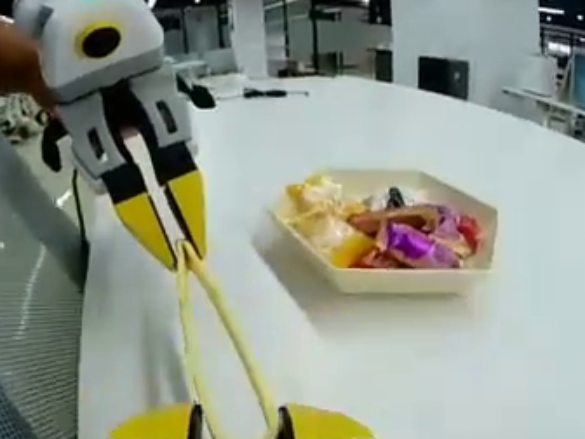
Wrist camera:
**Depth reading at the spot at (465,21)? Measure in millimeters.**
2357 millimetres

**What's the depth to the bench at pixel (511,392)? Measure in millimeters.**
175 millimetres

**In this image, is the spot at (199,297) over 200 millimetres away from the camera? True or false?**
True

**How far away does the spot at (495,359) sit from the point where this was shot? Measure in millimeters.**
201 millimetres

**Straight-line distance, the spot at (467,133) to the bench at pixel (511,392)? Measure in millimeters.**
699 millimetres

